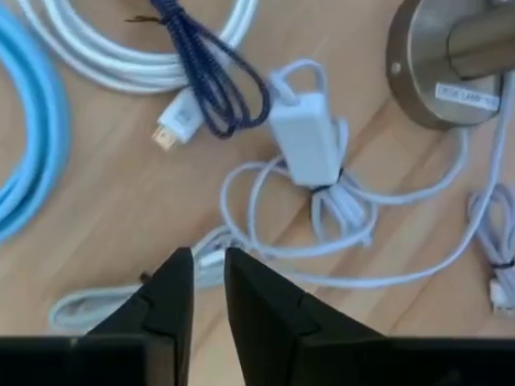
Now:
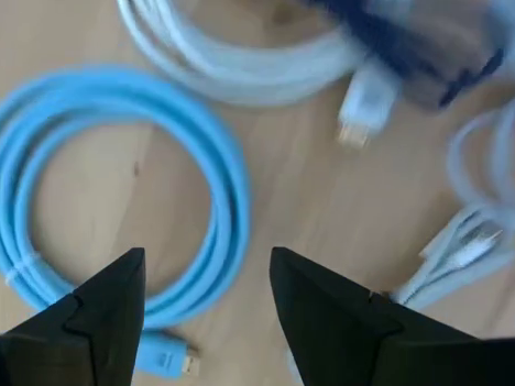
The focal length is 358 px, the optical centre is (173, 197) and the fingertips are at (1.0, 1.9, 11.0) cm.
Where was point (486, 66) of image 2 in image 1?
[258, 118]
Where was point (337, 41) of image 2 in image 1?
[173, 61]
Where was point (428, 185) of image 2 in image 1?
[205, 200]
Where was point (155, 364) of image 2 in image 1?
out of view
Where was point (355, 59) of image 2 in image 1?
[184, 82]
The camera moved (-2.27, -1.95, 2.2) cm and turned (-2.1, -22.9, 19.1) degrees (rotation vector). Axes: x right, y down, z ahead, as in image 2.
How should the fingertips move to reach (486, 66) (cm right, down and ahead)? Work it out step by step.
Match in image 1: (258, 118)
Lens distortion: small
Without the rotation = (258, 118) rotated by (2.1, 22.9, -19.1) degrees = (391, 33)
Disparity in x = 391 - 486 = -95 px
Pixels from centre = 391 - 173 = 218 px
Depth = (focal length * move right - pixels from centre * move ahead) / disparity = (358 * (-2.27) - 218 * 2.2) / (-95) = (-812.66 - 479.6) / (-95) = -1292.26 / (-95) = 13.6 cm
Right of the camera ≈ 12.1 cm
Down from the camera ≈ -5.0 cm
Offset = (right, down, depth) - fingertips = (12.1, -5.0, 13.6) - (1.0, 1.9, 11.0) = (11.1, -6.9, 2.6) cm
Would the fingertips close on that exact spot? no
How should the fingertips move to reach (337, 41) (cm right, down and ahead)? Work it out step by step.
Match in image 1: (173, 61)
Lens distortion: small
Without the rotation = (173, 61) rotated by (2.1, 22.9, -19.1) degrees = (270, 21)
Disparity in x = 270 - 337 = -67 px
Pixels from centre = 270 - 173 = 97 px
Depth = (focal length * move right - pixels from centre * move ahead) / disparity = (358 * (-2.27) - 97 * 2.2) / (-67) = (-812.66 - 213.4) / (-67) = -1026.06 / (-67) = 15.3 cm
Right of the camera = (x - centre x) * depth / focal length = (337 - 173) * 15.3 / 358 = 7.0 cm
Down from the camera = (y - centre y) * depth / focal length = (41 - 197) * 15.3 / 358 = -6.7 cm
Offset = (right, down, depth) - fingertips = (7.0, -6.7, 15.3) - (1.0, 1.9, 11.0) = (6.0, -8.6, 4.3) cm
Would the fingertips close on that exact spot? no
